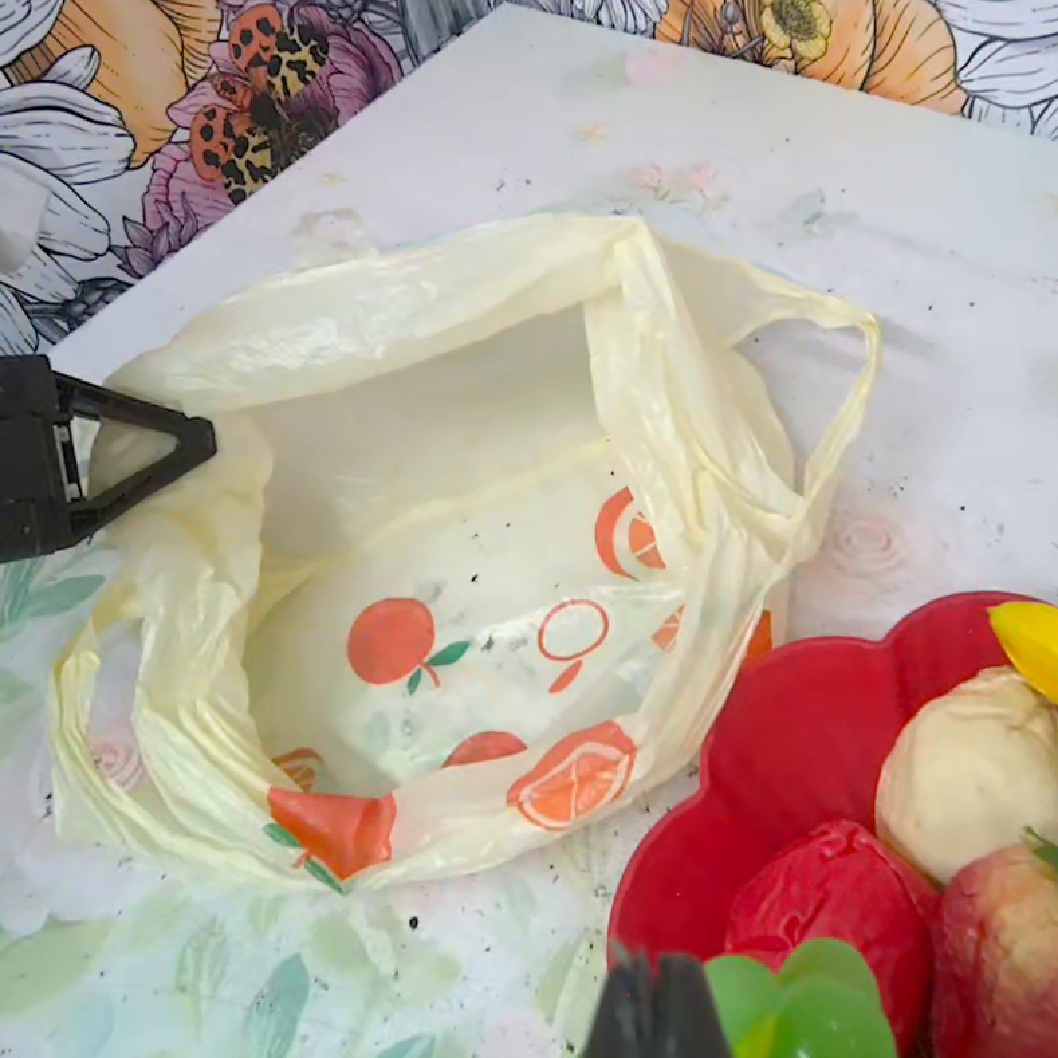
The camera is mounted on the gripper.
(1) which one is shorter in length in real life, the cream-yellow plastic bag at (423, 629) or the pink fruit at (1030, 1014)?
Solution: The pink fruit
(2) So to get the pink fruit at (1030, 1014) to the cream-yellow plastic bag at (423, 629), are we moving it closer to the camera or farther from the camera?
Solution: Farther
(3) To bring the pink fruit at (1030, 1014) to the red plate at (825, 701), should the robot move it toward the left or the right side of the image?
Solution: Left
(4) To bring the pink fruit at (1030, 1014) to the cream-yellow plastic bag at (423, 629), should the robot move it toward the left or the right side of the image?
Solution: Left
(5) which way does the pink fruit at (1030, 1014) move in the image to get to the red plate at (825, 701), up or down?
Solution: Up
